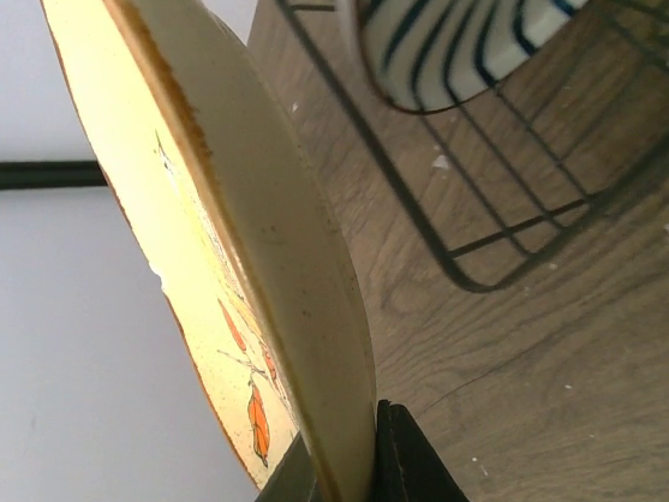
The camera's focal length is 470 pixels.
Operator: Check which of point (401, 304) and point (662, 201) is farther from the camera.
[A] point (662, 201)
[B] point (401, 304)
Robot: B
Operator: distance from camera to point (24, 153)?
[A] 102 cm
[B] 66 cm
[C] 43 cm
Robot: B
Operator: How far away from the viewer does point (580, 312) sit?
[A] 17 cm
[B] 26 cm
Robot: B
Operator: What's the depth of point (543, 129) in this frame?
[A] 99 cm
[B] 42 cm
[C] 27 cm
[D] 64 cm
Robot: C
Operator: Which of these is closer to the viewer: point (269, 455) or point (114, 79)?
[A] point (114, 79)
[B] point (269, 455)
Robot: A
